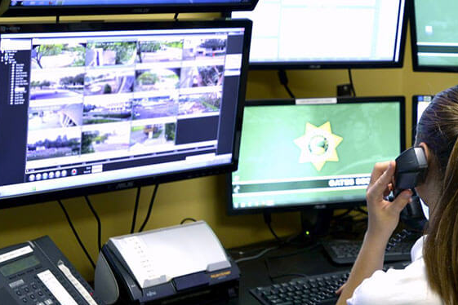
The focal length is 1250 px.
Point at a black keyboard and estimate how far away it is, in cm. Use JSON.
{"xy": [302, 297], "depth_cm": 300.0}
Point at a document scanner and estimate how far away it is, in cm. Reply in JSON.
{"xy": [164, 270], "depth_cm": 298.6}
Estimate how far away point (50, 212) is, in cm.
309.8
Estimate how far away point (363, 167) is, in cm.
354.1
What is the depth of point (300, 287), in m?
3.050
